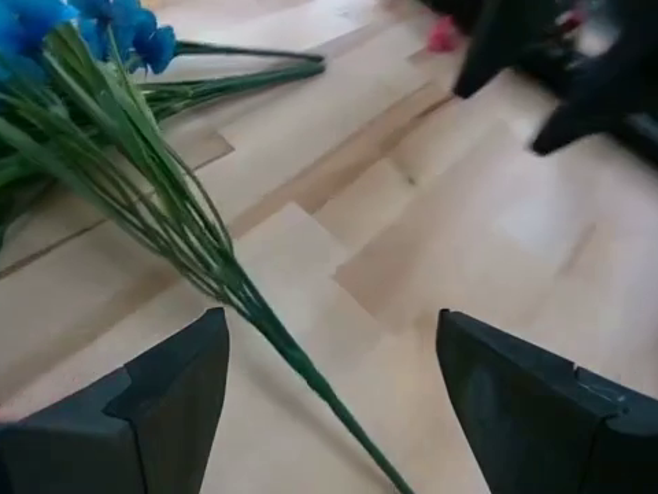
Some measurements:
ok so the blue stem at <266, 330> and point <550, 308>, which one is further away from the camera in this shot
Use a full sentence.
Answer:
Of the blue stem at <266, 330> and point <550, 308>, the one farther from the camera is point <550, 308>.
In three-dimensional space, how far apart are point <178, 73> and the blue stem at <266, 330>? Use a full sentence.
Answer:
Measured in 3D, the distance from point <178, 73> to the blue stem at <266, 330> is 17.6 centimeters.
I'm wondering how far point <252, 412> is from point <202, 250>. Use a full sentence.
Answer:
Taking depth into account, point <202, 250> and point <252, 412> are 6.5 centimeters apart.
